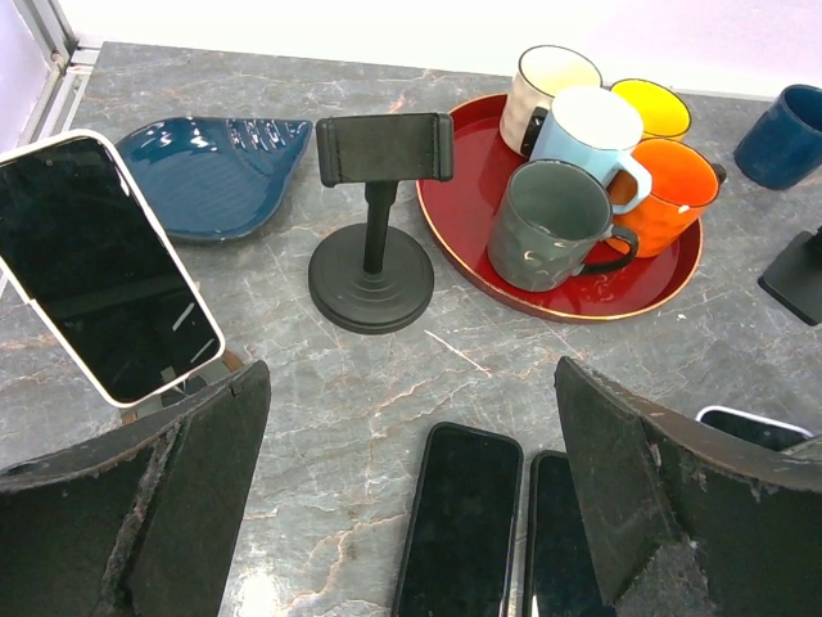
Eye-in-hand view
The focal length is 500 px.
lateral gap from the fingertips to the blue shell-shaped dish @ (212, 176):
194 mm left
the phone @ (90, 257) left/right from fingers:
176 mm left
the blue shell-shaped dish @ (212, 176) along-axis distance ahead of gripper:
322 mm
